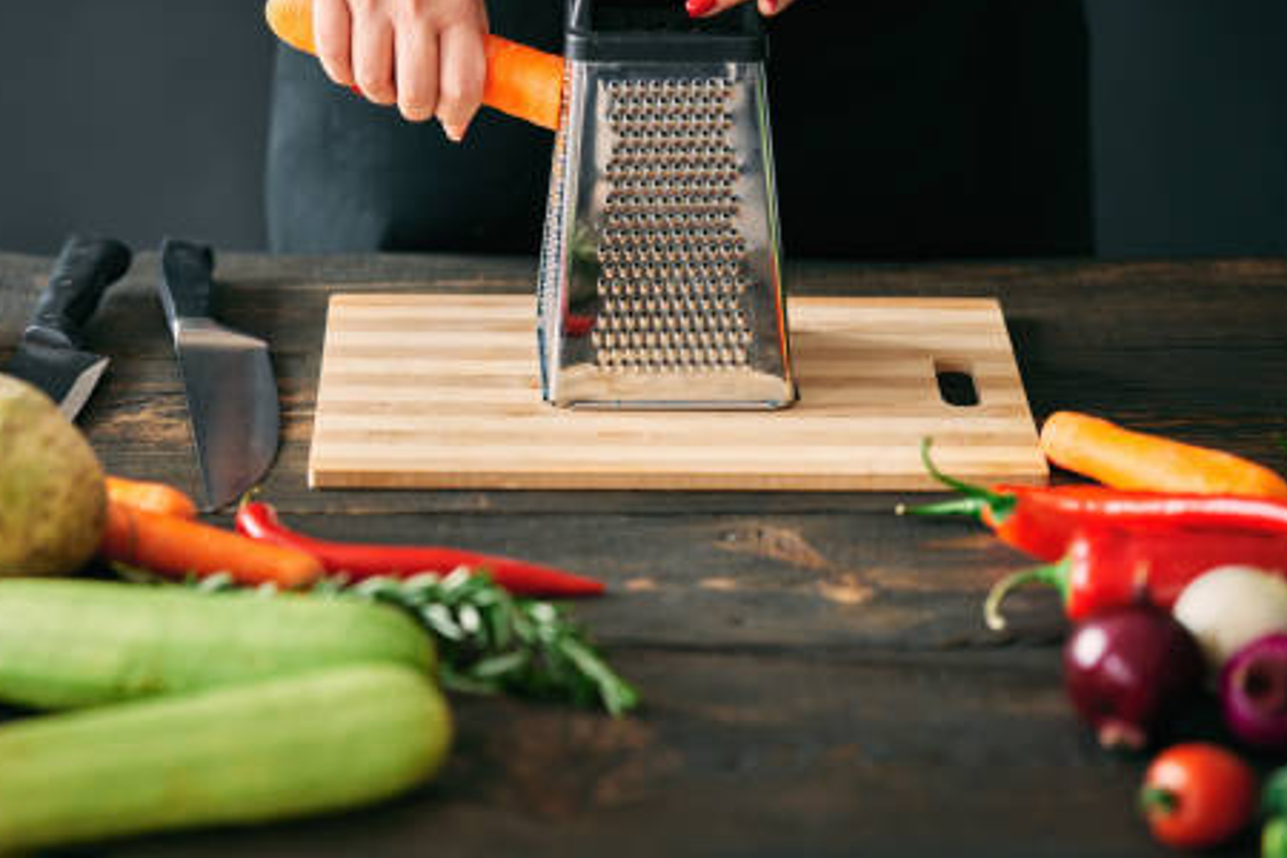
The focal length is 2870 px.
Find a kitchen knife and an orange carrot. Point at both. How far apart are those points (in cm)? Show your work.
Kitchen knife: at (218, 378), depth ≈ 137.2 cm
Orange carrot: at (504, 58), depth ≈ 135.2 cm
Difference across the image ≈ 20.5 cm
Depth difference = 137.2 - 135.2 = 2.0 cm
Total distance = √(difference across the image² + depth difference²) = √(20.5² + 2.0²) = 20.6 cm
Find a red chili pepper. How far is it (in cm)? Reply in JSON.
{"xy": [1119, 510], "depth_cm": 122.4}
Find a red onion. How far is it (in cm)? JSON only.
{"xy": [1128, 673], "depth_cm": 107.8}
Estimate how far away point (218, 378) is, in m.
1.372
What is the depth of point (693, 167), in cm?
133.0
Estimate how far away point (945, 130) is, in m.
1.665
